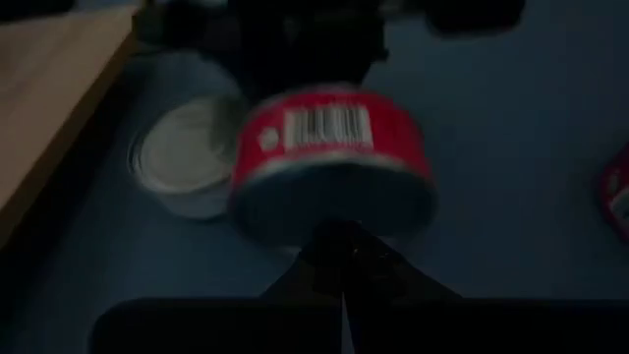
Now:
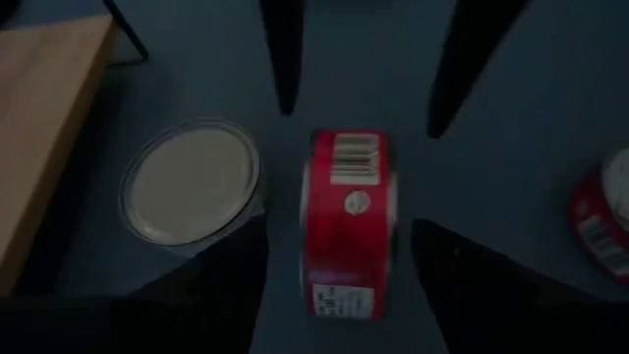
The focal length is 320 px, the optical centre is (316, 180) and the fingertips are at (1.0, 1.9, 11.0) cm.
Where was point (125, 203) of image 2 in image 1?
[132, 160]
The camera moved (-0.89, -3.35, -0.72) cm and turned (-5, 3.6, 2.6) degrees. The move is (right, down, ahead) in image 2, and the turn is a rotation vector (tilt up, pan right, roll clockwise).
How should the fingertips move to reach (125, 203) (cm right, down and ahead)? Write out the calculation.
In image 1: (132, 160)
Lens distortion: small
With the camera's turn undone = (132, 160) rotated by (5, -3.6, -2.6) degrees = (101, 140)
Shift in y = 140 - 203 = -63 px
Pixels from centre = 140 - 180 = -40 px
Depth = (focal length · move down - pixels from centre · move ahead) / shift = (320 · (-3.35) - (-40) · (-0.72)) / (-63) = (-1072 - 28.8) / (-63) = -1100.8 / (-63) = 17.5 cm
Right of the camera ≈ -10.6 cm
Down from the camera ≈ 1.3 cm
From the fingertips = (right, down, depth) - fingertips = (-10.6, 1.3, 17.5) - (1.0, 1.9, 11.0) = (-11.6, -0.6, 6.5) cm
If I closed now, would that point be between the fingertips? no
